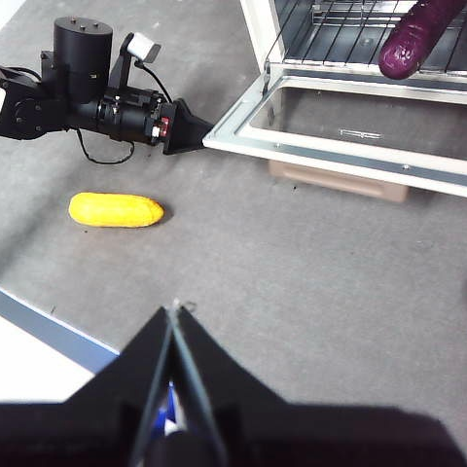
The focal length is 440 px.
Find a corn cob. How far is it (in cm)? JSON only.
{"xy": [116, 208], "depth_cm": 53.6}
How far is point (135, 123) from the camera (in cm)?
49.6
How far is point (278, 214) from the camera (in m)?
0.495
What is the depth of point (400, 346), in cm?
39.1
